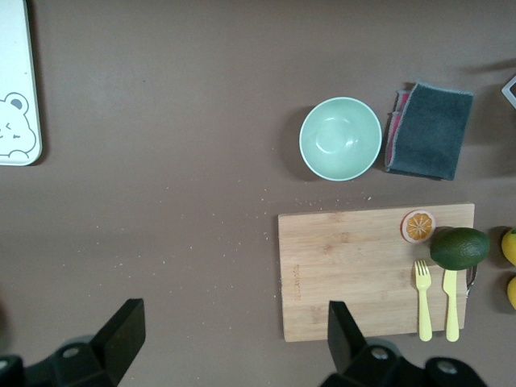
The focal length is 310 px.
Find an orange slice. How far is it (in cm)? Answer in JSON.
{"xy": [418, 226], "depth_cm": 51.5}
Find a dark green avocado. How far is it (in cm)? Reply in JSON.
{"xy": [459, 247], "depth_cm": 46.9}
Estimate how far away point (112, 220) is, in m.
0.52
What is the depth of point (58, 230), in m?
0.52
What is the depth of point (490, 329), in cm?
57.8
